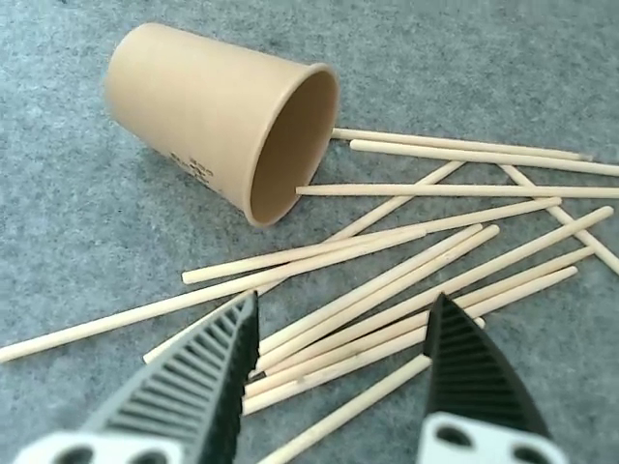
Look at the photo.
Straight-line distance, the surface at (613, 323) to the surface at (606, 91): 4.7 in.
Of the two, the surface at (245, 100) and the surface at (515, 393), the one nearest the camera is the surface at (515, 393).
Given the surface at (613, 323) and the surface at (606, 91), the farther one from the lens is the surface at (606, 91).
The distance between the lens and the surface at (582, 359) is 7.2 in.
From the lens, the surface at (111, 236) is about 7.8 in away.
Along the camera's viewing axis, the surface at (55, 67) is 8.8 in out.
